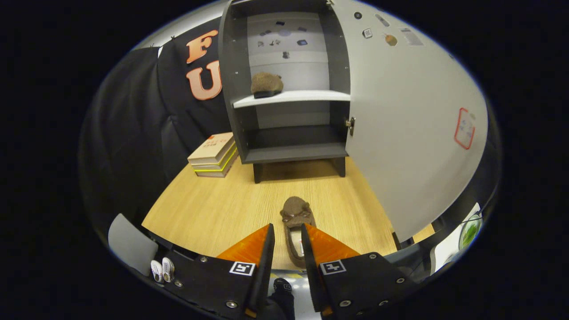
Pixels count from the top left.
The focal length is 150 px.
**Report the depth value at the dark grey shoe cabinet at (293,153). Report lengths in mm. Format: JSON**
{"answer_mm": 471}

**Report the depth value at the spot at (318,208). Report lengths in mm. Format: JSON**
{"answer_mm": 406}

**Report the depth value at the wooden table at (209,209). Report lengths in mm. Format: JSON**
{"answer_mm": 428}

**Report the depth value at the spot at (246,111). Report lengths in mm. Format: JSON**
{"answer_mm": 479}

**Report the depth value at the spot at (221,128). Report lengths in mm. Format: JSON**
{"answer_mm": 868}

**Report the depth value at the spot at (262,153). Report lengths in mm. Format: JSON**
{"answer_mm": 485}

